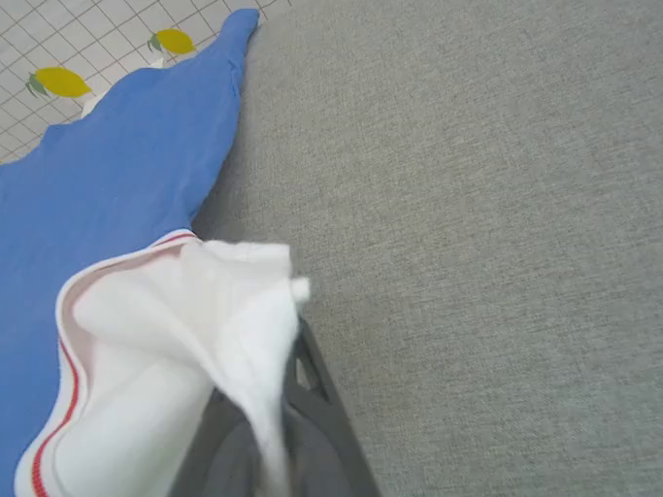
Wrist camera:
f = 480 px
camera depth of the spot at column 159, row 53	91.1 cm
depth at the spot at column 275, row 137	30.2 cm
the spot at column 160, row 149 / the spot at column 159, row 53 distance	69.7 cm
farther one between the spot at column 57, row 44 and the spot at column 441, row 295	the spot at column 57, row 44
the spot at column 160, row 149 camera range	32.2 cm
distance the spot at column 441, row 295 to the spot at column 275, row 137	15.1 cm
